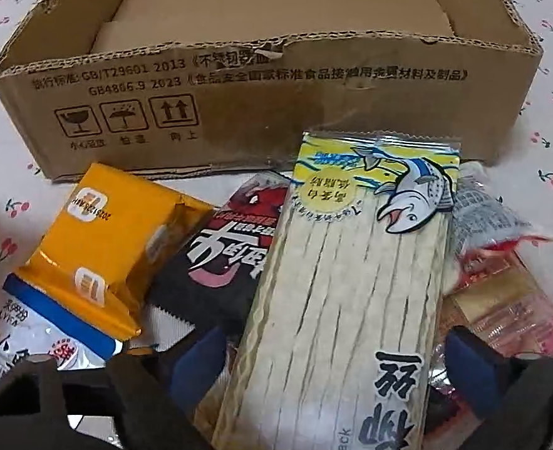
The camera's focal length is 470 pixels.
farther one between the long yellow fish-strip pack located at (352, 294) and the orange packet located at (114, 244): The orange packet.
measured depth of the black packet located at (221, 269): 0.18 m.
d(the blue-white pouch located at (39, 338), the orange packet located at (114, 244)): 0.06 m.
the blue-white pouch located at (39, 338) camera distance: 0.18 m.
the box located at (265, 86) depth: 0.19 m.
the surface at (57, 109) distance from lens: 0.19 m.
